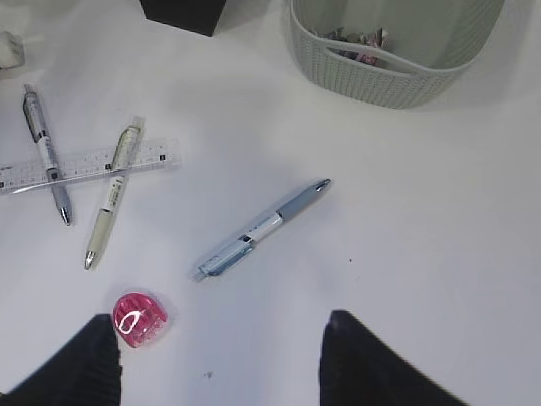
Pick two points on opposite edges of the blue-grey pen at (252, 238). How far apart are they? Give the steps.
True span ~ 14.4 cm
Edge pixels: (197, 279), (330, 182)
Apparent span = sqrt((330 - 197)**2 + (279 - 182)**2) = 165 px
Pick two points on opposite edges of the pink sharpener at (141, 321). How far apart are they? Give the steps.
True span ~ 4.2 cm
Edge pixels: (119, 300), (155, 335)
Apparent span = sqrt((155 - 119)**2 + (335 - 300)**2) = 50 px
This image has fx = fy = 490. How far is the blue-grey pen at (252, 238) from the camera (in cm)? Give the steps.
Distance = focal length * true span / apparent span = 490 * 14.4 / 165 = 42.8 cm
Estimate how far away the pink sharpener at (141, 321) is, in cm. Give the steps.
Distance = focal length * true span / apparent span = 490 * 4.2 / 50 = 41.2 cm
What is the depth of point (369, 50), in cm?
35.4
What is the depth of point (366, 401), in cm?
8.9
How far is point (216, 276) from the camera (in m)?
0.426
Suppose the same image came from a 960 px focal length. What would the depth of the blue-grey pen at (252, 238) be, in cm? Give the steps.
Distance = focal length * true span / apparent span = 960 * 14.4 / 165 = 83.8 cm
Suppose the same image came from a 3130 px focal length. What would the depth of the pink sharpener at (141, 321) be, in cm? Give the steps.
Distance = focal length * true span / apparent span = 3130 * 4.2 / 50 = 262.9 cm
